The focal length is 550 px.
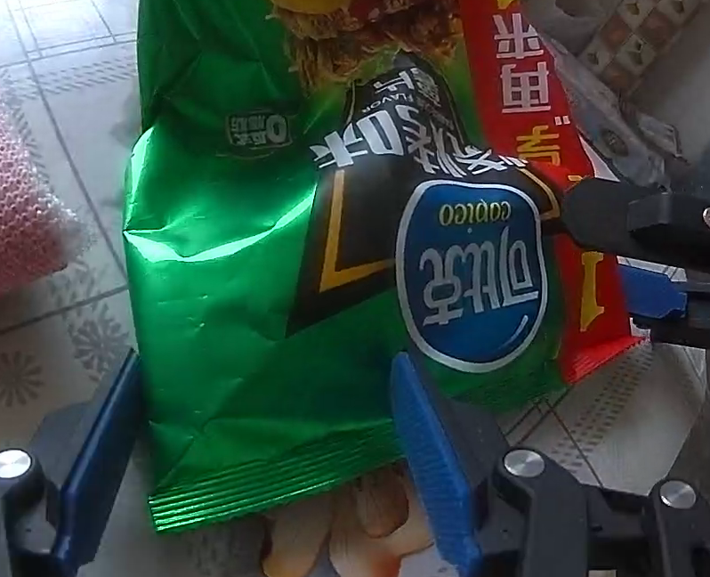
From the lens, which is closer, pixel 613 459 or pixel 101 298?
pixel 101 298

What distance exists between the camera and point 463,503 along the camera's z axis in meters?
0.076

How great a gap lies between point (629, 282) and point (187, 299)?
0.145 metres

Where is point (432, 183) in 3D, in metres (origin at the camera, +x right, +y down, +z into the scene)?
(0.019, -0.024, 0.127)

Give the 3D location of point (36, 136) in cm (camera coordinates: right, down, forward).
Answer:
(-9.1, -4.3, 13.4)

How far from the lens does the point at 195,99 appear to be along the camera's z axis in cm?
13.2

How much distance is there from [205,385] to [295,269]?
30 mm

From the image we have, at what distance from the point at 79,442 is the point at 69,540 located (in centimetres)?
2.0

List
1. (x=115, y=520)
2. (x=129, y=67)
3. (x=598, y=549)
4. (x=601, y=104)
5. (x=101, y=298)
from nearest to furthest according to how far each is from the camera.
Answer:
(x=598, y=549) < (x=115, y=520) < (x=101, y=298) < (x=129, y=67) < (x=601, y=104)

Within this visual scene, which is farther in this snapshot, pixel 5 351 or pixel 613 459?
pixel 613 459

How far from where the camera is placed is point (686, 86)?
134.4 centimetres

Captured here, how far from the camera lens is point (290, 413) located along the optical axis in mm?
113

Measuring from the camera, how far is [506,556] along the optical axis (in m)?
0.068

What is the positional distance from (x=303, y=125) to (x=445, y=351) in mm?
70

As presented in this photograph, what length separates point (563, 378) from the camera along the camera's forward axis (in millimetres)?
154

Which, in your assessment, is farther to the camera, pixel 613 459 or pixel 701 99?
pixel 701 99

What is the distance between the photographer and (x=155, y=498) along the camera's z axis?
10.3cm

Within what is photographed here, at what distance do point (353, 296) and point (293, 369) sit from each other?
2.0 centimetres

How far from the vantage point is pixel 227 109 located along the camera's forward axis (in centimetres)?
13.6

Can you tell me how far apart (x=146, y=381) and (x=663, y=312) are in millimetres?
167

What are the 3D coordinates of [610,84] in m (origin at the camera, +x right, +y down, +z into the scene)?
(0.749, -0.551, 1.362)

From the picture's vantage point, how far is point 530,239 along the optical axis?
0.466 feet

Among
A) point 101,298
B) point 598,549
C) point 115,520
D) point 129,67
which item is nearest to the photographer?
point 598,549
